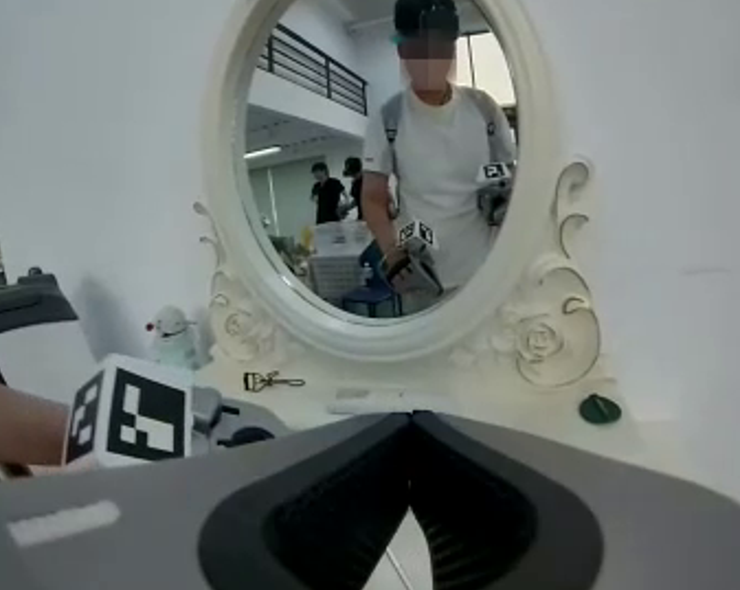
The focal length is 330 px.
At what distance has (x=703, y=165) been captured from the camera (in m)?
0.283

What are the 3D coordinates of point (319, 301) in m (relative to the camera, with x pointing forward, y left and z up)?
(0.560, 0.085, -0.012)

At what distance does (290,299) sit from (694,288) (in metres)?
0.623

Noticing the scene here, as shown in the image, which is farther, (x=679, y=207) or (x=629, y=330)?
(x=629, y=330)

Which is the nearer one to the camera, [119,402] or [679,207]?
[119,402]

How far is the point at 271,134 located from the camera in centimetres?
51.2

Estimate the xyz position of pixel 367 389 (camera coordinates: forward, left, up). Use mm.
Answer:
(503, 5, -144)

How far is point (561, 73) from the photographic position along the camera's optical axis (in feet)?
1.022

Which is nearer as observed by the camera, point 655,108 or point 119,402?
point 119,402

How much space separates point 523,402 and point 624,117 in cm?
40.6

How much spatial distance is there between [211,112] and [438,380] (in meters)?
0.567

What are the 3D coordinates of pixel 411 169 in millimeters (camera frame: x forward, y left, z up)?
(449, -58, 179)

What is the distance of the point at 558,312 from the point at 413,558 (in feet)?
1.146

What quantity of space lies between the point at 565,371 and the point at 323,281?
0.396 metres

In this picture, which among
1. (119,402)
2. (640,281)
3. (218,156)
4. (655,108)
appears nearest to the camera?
(119,402)

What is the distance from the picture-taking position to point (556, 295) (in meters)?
0.387

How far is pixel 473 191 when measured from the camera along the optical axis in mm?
414

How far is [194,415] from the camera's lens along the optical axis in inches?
8.46

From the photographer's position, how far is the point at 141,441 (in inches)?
6.67

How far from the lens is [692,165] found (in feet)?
0.949

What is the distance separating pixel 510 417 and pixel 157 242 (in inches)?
28.96

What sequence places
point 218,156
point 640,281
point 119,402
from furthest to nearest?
point 218,156
point 640,281
point 119,402

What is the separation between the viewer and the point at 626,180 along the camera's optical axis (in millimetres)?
332
